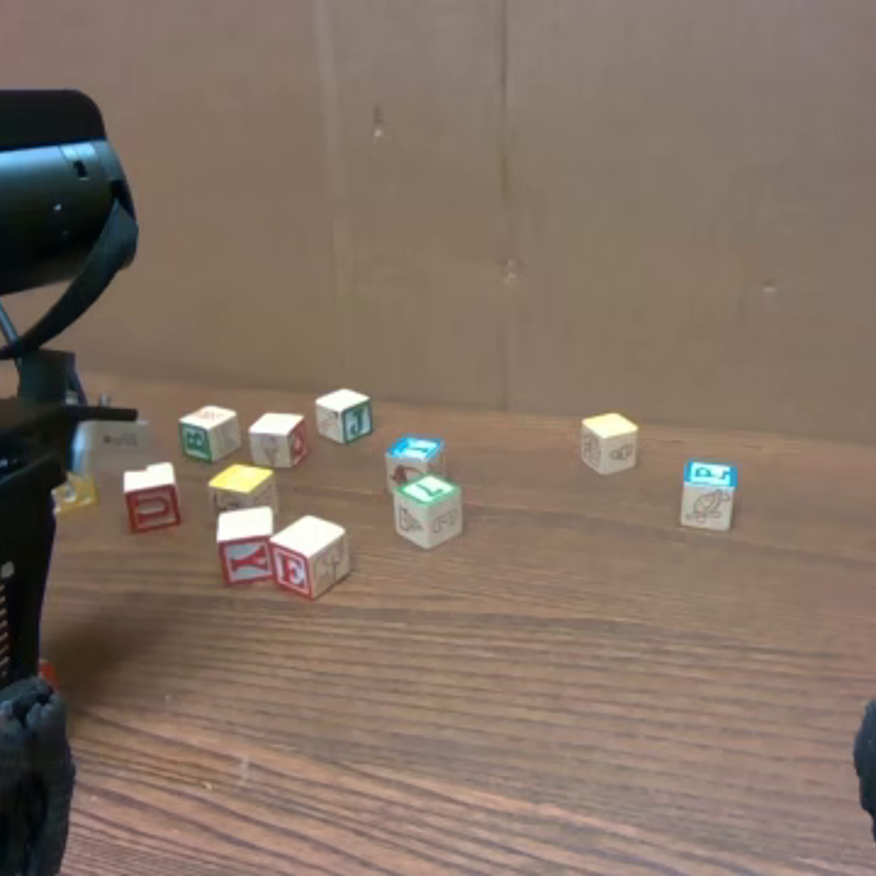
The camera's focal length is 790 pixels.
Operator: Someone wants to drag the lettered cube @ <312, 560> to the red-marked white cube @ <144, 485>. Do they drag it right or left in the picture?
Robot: left
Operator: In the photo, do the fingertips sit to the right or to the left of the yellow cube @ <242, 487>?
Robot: right
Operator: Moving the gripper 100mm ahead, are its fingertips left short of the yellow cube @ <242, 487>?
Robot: yes
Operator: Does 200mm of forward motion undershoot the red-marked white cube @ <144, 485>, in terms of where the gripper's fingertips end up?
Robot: yes
